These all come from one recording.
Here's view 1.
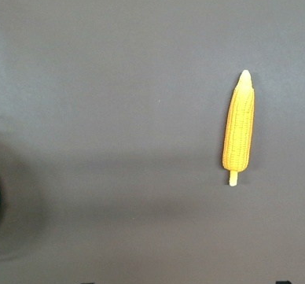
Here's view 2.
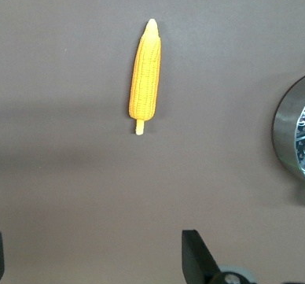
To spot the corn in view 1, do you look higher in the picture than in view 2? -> No
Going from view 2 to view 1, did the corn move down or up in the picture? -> Down
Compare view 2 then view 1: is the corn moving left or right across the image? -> Right
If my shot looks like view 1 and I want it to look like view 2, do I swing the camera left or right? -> Right
